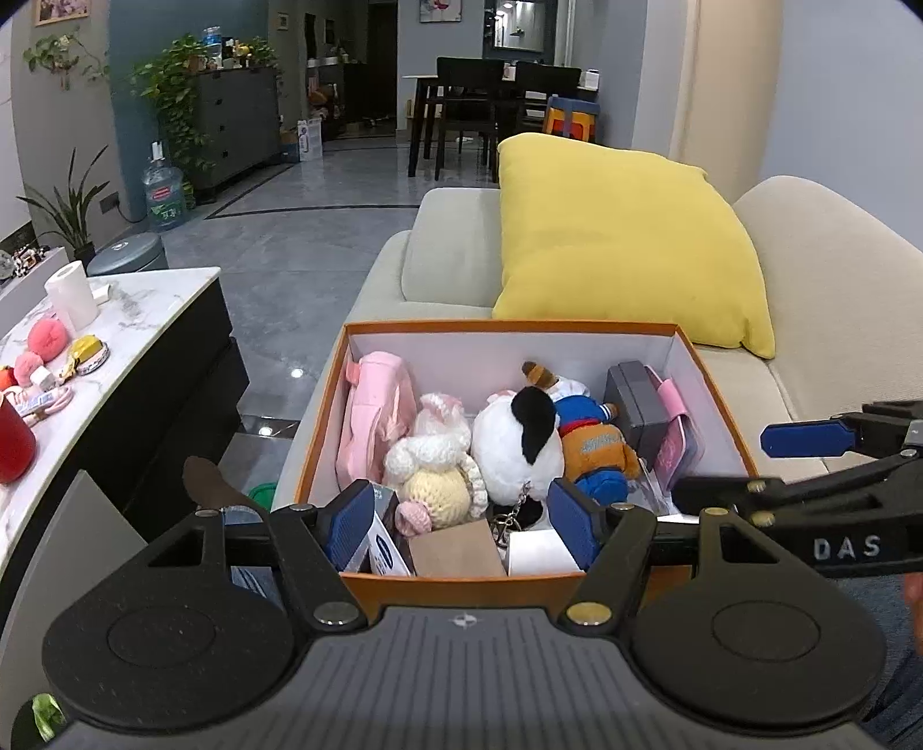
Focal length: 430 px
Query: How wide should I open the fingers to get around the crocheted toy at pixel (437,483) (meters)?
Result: 0.062m
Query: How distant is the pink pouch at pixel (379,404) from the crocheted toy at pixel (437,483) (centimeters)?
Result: 7.2cm
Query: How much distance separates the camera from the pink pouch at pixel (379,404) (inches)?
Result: 12.2in
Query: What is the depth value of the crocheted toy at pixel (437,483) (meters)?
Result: 0.290m
